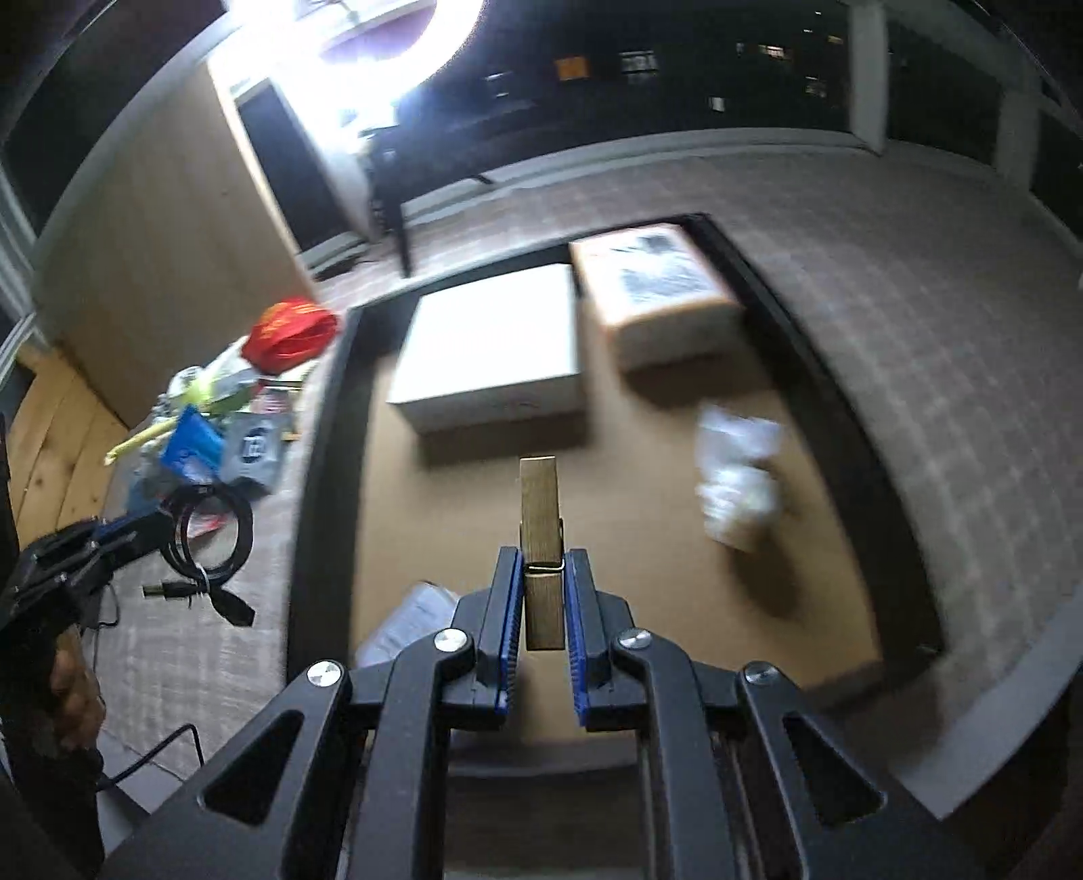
(1) If the wooden clothespin's image x-coordinate (increasing rightward) were mistakenly reported using the coil's, would the value be too small or too large?
Solution: too small
(2) If a cover slid in from the right edge of the image, would the wooden clothespin be hidden after or before the coil?
Solution: before
(3) If the coil and the wooden clothespin swapped places, would the coil look bigger to the camera afterward?
Solution: yes
(4) If a lamp at the camera lit two equally pale objects, which would get less light, the coil or the crumpled white packet at column 735, row 474?
Solution: the coil
(5) If a lid made to fit the wooden clothespin were put over the white box at column 491, row 353, would it be too small?
Solution: yes
